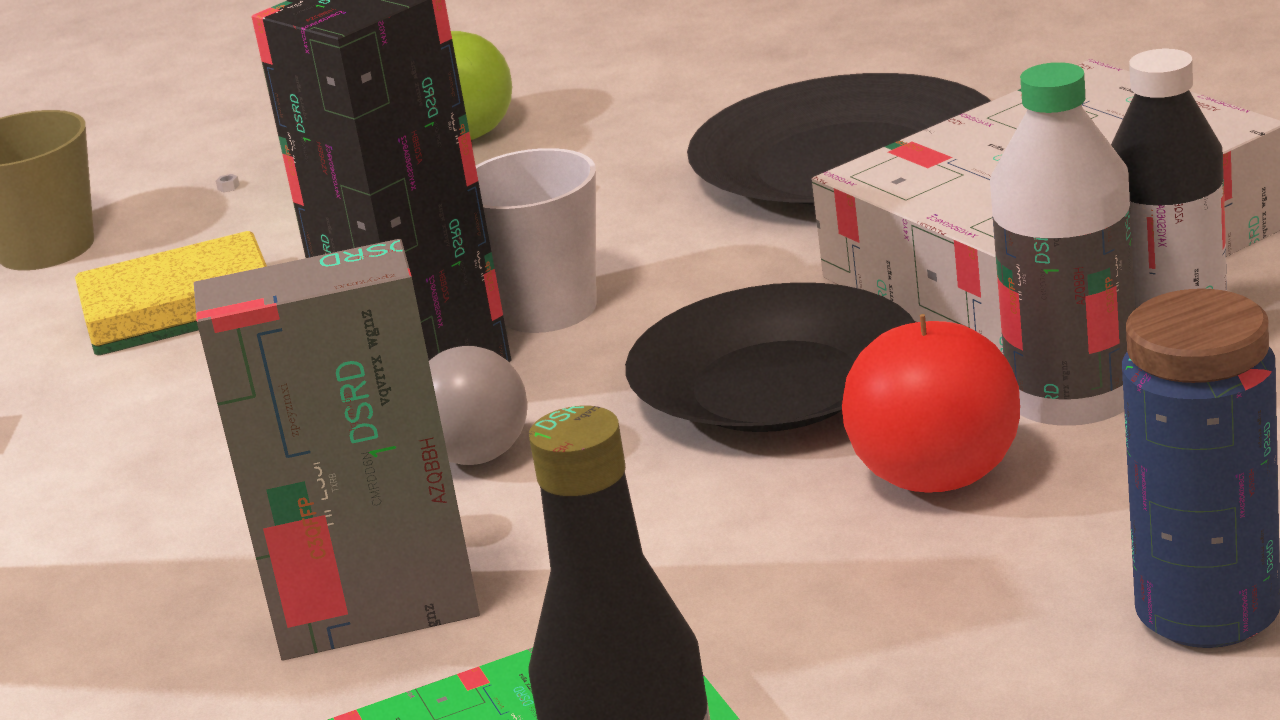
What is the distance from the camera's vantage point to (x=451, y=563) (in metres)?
1.14

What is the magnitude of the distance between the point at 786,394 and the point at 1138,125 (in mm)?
226

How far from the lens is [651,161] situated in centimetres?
158.8

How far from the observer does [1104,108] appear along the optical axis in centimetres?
140.7

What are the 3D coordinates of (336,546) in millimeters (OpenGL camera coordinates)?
(-137, -84, -1122)

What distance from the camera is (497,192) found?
1.42 m

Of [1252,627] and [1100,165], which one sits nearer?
[1252,627]

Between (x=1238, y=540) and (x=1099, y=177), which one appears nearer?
(x=1238, y=540)

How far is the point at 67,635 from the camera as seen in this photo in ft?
3.90

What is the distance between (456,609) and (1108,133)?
0.48m

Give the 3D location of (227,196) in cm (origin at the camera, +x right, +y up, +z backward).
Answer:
(-27.0, 10.7, -163.3)

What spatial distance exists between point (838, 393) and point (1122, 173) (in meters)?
0.19

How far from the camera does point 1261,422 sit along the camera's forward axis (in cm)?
100.5

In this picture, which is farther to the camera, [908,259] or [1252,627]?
[908,259]

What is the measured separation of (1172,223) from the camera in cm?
122.0

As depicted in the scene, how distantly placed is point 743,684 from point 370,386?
0.681 feet

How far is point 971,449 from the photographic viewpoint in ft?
3.79
